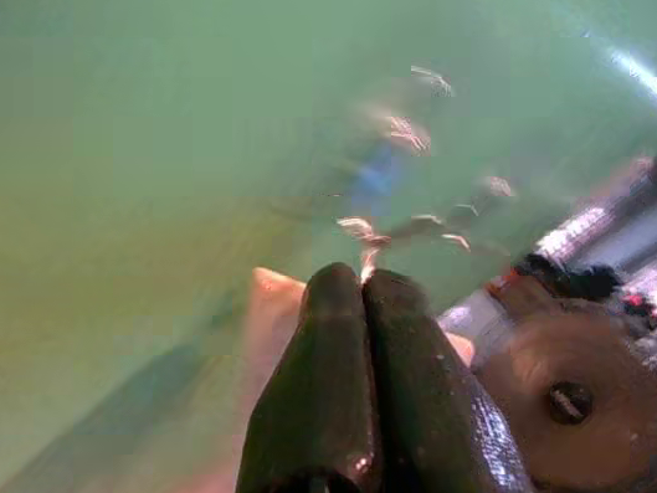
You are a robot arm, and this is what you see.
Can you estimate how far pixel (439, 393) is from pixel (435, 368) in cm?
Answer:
Approximately 0.4 cm
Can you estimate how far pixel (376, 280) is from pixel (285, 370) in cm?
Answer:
Approximately 2.9 cm
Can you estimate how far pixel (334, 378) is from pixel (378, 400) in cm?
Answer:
Approximately 0.7 cm
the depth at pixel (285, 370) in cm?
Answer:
Approximately 6.8 cm
